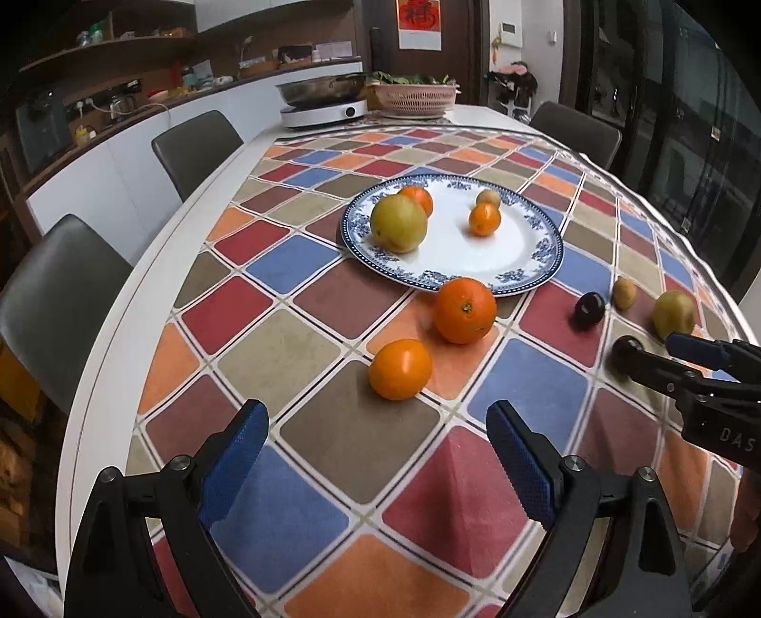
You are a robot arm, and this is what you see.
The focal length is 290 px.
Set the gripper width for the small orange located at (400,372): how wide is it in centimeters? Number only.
3.6

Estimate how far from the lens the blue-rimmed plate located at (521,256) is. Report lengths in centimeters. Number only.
23.6

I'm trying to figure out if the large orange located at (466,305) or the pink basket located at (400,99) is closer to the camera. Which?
large orange

